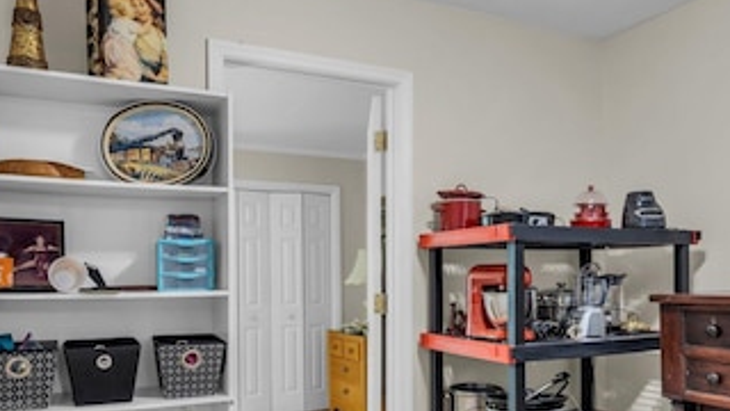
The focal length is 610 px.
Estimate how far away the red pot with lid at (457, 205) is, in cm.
267.4
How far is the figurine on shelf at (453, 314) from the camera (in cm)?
279.3
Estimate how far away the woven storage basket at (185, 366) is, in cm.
206.4
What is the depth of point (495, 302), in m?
2.516
